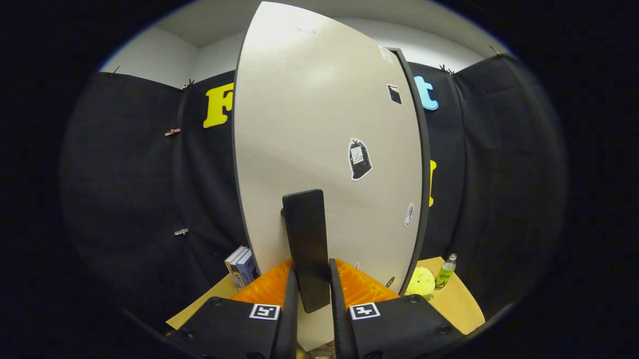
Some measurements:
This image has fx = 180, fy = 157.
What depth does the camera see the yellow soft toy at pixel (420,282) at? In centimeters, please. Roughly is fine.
Around 50 centimetres.
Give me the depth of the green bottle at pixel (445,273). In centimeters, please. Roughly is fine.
I'd estimate 47 centimetres.
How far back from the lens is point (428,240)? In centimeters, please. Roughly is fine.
It's roughly 92 centimetres from the lens.
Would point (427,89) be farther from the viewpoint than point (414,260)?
yes
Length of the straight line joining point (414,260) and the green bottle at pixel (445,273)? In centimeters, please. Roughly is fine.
Roughly 35 centimetres.
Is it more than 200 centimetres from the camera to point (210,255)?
no
